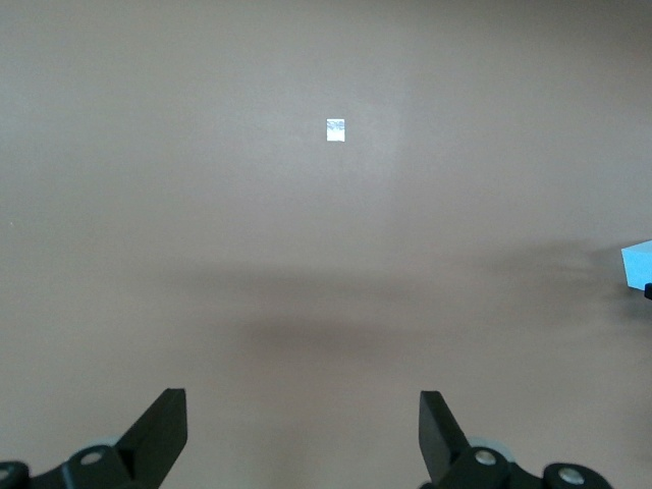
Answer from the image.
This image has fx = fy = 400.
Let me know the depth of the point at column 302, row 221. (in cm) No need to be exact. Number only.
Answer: 57
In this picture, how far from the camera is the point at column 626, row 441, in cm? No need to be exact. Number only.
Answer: 64
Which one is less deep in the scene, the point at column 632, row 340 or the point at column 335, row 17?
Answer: point at column 335, row 17
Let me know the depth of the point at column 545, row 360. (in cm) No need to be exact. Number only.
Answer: 61
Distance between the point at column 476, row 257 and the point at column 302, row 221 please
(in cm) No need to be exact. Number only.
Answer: 26
